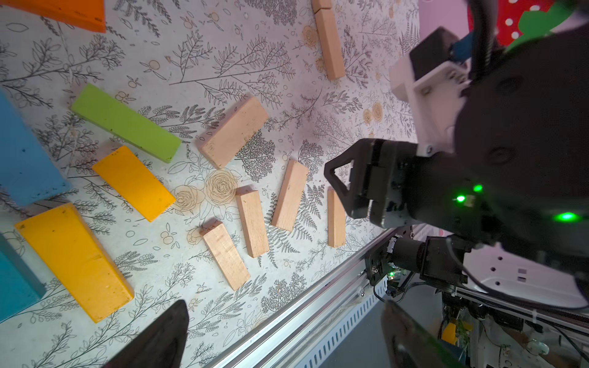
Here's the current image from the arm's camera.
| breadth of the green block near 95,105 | 2.4 centimetres. |
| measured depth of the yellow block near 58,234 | 15.2 centimetres. |
